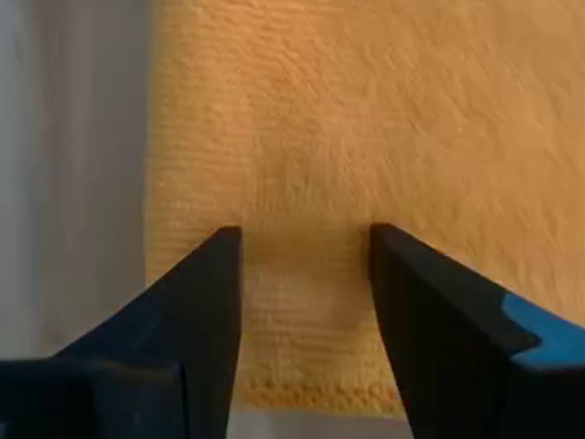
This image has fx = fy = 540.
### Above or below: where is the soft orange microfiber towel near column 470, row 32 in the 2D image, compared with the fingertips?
The soft orange microfiber towel near column 470, row 32 appears above the fingertips in the 2D image.

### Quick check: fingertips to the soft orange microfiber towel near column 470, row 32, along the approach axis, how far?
The soft orange microfiber towel near column 470, row 32 is 19 mm ahead.

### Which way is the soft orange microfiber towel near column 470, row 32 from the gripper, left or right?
Going by the photo, right.

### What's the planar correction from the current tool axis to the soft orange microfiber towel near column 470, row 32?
The in-plane displacement from the gripper axis to the soft orange microfiber towel near column 470, row 32 amounts to 35 mm right and 41 mm up.

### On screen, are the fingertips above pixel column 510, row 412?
Yes.

